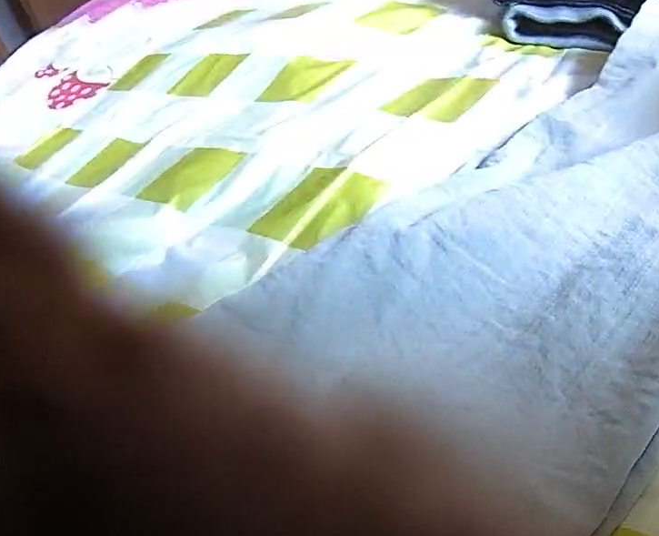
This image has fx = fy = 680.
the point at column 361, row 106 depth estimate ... 16.1 in
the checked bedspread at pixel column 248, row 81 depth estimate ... 19.4 in
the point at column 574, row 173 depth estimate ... 11.7 in
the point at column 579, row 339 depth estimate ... 8.9 in
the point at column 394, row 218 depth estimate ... 12.0 in
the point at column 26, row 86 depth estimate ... 29.9 in
